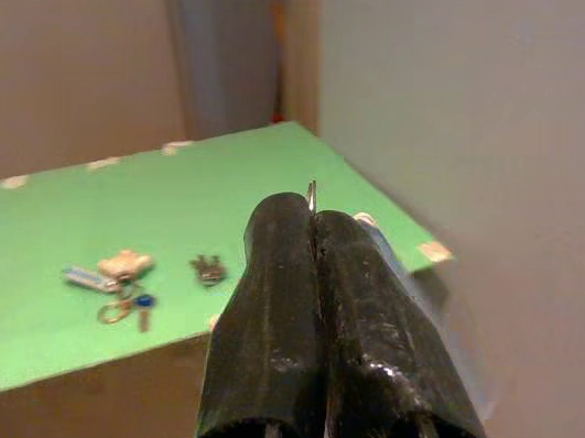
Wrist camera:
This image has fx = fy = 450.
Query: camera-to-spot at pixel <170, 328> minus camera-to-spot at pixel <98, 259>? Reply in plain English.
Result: Approximately -9 cm.
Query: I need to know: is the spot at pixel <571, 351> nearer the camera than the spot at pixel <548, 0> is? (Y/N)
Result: N.
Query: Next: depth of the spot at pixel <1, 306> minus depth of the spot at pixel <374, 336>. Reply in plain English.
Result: Roughly 37 cm.
